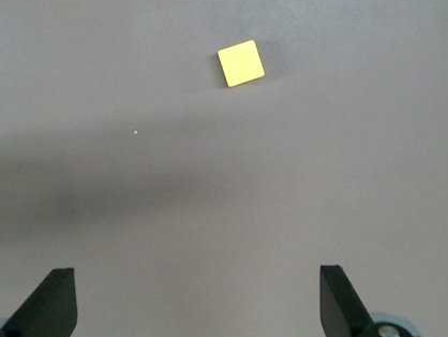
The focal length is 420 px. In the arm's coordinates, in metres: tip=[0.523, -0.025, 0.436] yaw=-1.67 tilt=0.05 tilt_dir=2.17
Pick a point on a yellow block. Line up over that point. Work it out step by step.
Yellow block: at (240, 61)
Spot straight below the gripper: (226, 119)
Offset right in the image ≈ 0.020 m
Offset up in the image ≈ 0.082 m
Image right, in the arm's axes = (cos(yaw), sin(yaw)) = (cos(-1.67), sin(-1.67)) = (-0.099, -0.995)
Image up, in the arm's axes = (-sin(yaw), cos(yaw)) = (0.995, -0.099)
Move = offset right × image right + offset up × image up = 0.020 × (-0.099, -0.995) + 0.082 × (0.995, -0.099) = (0.080, -0.028) m
Goal = tip + move = (0.523, -0.025) + (0.080, -0.028) = (0.603, -0.053) m
Distance to move = √(0.080² + (-0.028)²) = 0.085 m
Lined up already (within 0.02 m)? 0.085 ≥ 0.02, so no
